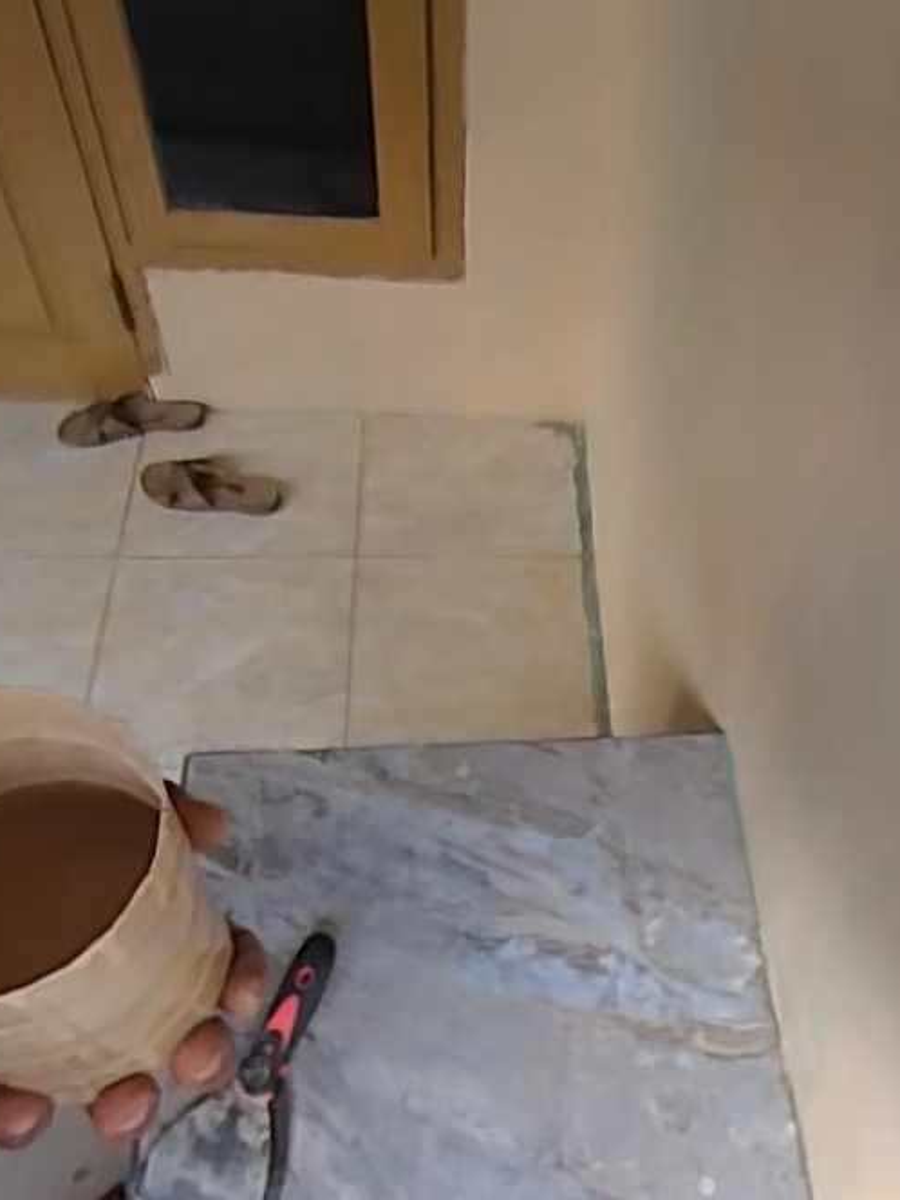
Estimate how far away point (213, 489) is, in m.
1.867
